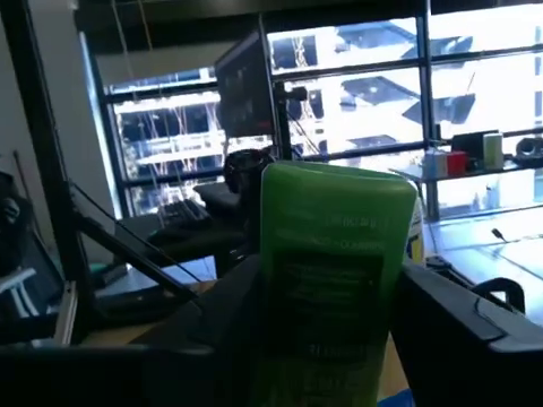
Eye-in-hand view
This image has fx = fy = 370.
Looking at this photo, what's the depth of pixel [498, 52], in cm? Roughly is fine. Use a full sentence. From the viewpoint of this photo, pixel [498, 52] is 334 centimetres away.
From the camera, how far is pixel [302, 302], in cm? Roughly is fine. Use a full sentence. From where the picture was taken, pixel [302, 302] is about 9 centimetres away.
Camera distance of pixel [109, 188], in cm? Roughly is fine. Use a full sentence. Pixel [109, 188] has a depth from the camera of 333 centimetres.
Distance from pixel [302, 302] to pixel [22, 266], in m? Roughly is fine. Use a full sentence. The direct distance between pixel [22, 266] and pixel [302, 302] works out to 1.73 metres.
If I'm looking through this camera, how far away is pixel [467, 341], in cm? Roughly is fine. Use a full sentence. The distance between the lens and pixel [467, 341] is 6 centimetres.
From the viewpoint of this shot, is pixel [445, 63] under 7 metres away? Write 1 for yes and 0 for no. 1
